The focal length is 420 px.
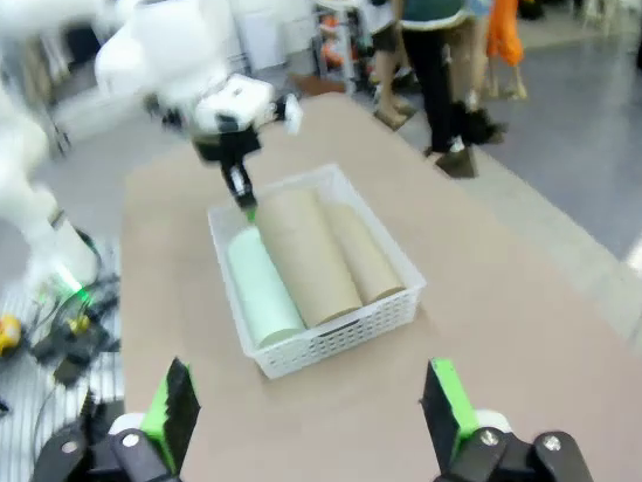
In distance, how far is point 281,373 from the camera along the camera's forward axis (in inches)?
19.13

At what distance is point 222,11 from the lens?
3.468 meters

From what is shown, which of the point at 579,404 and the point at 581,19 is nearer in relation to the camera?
the point at 579,404

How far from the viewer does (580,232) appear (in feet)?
5.542

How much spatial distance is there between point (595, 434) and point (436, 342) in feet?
0.721

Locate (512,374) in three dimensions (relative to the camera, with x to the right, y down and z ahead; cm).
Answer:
(21.6, 14.9, 42.9)

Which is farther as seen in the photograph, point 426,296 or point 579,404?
point 426,296

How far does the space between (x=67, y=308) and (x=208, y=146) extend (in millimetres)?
562

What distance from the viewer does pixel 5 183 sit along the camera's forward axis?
2.106ft

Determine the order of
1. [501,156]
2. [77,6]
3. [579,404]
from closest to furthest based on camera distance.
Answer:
[579,404] → [77,6] → [501,156]

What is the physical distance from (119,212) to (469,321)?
7.767 ft

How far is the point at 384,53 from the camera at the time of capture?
232.0 centimetres

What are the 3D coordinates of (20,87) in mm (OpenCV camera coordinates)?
(-2570, -1335, 2841)

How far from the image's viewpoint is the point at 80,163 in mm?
3111

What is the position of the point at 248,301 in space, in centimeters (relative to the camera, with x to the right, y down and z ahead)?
(-8.5, 7.1, 49.1)

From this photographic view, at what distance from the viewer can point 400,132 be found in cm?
258.0

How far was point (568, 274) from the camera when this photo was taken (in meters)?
1.539

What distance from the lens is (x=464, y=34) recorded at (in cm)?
201.8

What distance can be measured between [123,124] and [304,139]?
3.305m

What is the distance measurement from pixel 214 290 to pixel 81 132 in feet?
12.360

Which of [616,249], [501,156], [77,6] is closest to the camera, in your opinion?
[77,6]

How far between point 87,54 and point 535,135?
3.588 meters

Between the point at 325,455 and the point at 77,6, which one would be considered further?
the point at 77,6
